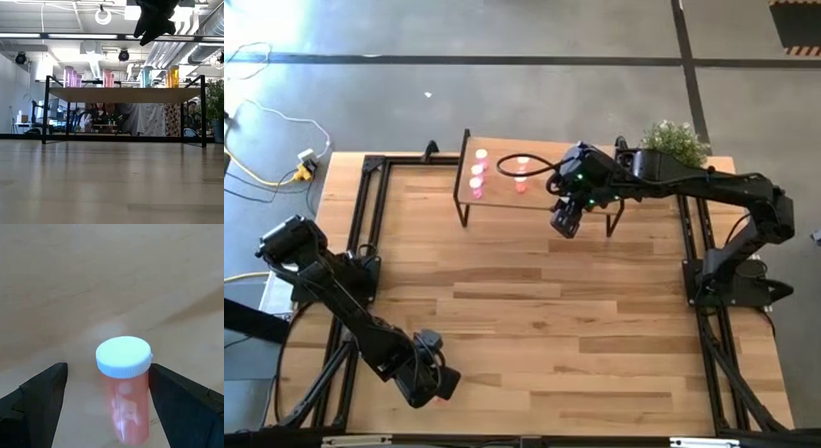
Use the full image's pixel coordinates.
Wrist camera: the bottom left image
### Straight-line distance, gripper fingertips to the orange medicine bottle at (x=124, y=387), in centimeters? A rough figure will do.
That's about 1 cm.

